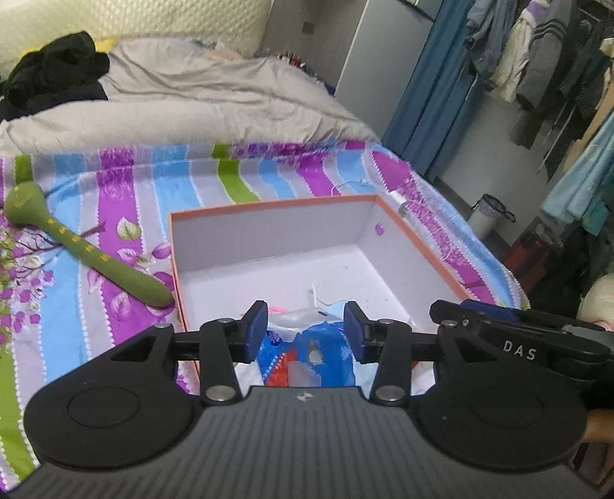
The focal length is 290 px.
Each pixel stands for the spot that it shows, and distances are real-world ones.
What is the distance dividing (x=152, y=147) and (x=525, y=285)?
179.8 cm

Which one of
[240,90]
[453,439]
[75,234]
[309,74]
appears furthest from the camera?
[309,74]

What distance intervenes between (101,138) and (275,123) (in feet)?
1.514

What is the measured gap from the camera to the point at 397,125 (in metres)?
2.240

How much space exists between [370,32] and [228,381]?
6.633 ft

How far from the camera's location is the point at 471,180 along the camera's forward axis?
2.001m

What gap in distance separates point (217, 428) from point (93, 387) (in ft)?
0.116

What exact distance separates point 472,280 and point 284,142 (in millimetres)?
547

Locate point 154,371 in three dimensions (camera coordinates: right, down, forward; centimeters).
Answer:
(-4.0, 3.4, 6.2)

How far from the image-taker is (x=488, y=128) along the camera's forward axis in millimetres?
1749

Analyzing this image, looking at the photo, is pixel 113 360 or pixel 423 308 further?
pixel 423 308

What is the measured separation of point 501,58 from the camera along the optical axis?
955 mm

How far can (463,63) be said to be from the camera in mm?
1568

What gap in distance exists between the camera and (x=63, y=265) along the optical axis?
12.89 inches

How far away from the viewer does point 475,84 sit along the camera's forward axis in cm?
147.7

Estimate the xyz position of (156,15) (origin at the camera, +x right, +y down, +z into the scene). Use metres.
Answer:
(-0.857, -1.289, 1.084)

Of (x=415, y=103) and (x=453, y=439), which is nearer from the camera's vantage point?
(x=453, y=439)

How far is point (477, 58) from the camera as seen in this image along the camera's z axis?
962mm

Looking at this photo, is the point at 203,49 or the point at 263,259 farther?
the point at 203,49

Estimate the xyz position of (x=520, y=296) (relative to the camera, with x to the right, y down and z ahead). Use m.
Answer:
(0.508, 0.133, 0.535)

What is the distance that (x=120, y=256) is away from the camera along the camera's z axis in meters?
0.372

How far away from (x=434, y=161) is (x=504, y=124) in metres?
0.679

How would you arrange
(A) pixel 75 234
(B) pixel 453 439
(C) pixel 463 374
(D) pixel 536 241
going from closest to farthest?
1. (B) pixel 453 439
2. (C) pixel 463 374
3. (A) pixel 75 234
4. (D) pixel 536 241
